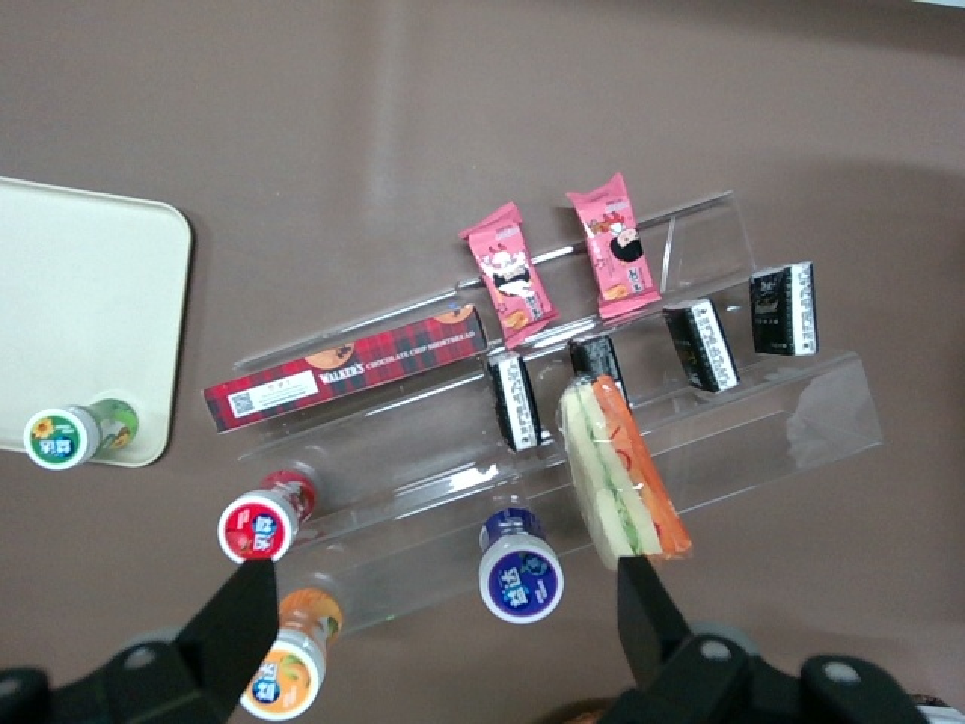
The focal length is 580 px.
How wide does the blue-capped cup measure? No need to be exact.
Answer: 54 millimeters
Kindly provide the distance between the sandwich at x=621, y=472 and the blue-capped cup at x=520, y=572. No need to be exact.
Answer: 95 millimeters
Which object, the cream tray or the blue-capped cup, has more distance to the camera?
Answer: the cream tray
